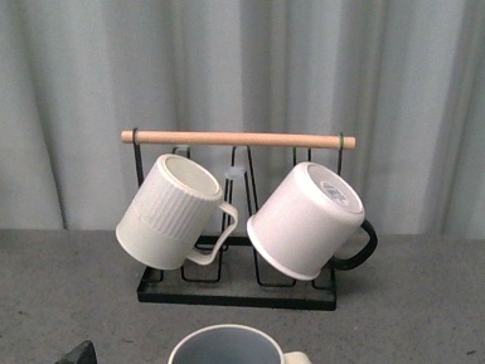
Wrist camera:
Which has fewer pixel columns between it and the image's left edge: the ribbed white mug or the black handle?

The ribbed white mug

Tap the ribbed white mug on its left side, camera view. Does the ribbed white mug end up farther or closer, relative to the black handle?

Closer

